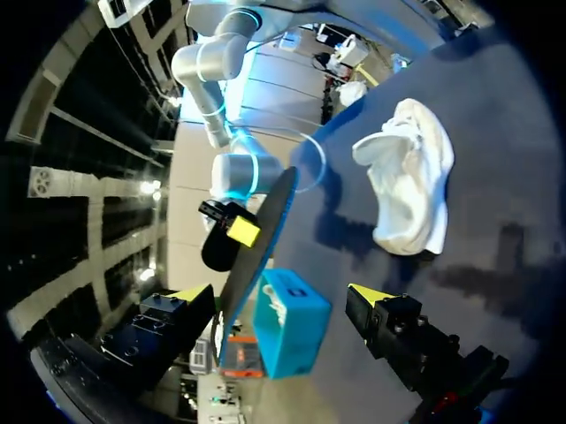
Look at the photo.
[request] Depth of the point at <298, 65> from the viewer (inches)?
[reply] ~83.3 in.
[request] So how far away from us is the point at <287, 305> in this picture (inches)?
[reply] ~18.1 in.
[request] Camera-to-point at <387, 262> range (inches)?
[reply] ~13.0 in.
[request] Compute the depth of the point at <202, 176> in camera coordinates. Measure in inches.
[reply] ~83.9 in.
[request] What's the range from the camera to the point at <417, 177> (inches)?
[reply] ~7.7 in.
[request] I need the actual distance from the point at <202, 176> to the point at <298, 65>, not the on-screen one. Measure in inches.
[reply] ~84.2 in.
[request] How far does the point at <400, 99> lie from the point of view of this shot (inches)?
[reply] ~12.2 in.
